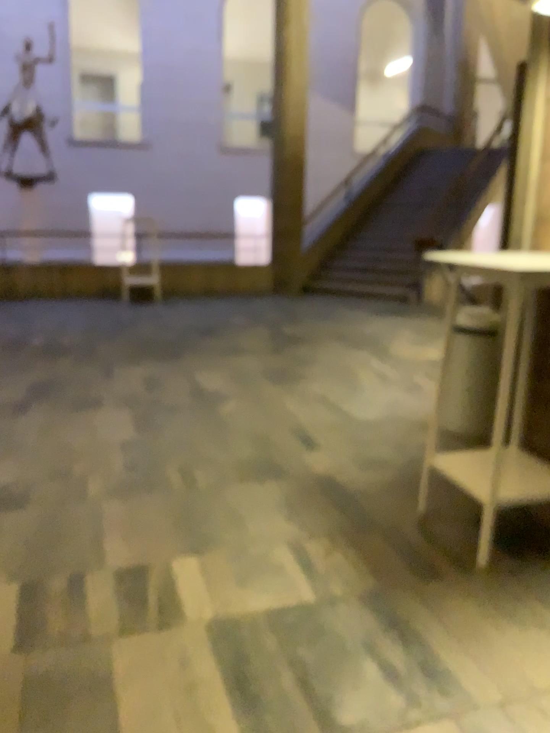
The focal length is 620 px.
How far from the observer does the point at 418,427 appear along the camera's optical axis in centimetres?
411

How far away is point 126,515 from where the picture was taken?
2.83 meters

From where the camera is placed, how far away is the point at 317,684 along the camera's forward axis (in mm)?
1839

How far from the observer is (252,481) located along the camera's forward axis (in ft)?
10.6

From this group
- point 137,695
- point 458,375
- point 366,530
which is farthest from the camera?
point 458,375

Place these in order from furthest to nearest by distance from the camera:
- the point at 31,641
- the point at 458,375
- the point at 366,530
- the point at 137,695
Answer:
the point at 458,375
the point at 366,530
the point at 31,641
the point at 137,695

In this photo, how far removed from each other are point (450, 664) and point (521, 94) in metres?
2.44

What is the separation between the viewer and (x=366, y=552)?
8.41ft

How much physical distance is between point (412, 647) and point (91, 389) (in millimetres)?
3299

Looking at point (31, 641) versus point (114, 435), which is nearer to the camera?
point (31, 641)

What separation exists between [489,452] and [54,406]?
2.96m

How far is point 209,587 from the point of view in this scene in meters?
2.31

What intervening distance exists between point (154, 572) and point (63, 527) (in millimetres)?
576

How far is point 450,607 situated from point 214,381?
3006 millimetres

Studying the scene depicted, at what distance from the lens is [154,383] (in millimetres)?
4820

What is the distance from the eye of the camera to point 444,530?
9.02ft

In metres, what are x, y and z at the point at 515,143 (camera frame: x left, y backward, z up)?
(-1.13, -2.92, 1.01)

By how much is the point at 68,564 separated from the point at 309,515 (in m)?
1.07

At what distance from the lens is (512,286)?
233 centimetres

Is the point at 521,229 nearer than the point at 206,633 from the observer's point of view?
No

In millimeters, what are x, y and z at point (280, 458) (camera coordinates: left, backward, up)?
(-39, -3539, -567)

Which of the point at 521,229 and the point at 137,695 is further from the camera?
the point at 521,229

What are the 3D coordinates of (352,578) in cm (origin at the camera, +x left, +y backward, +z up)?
(-30, -238, -84)
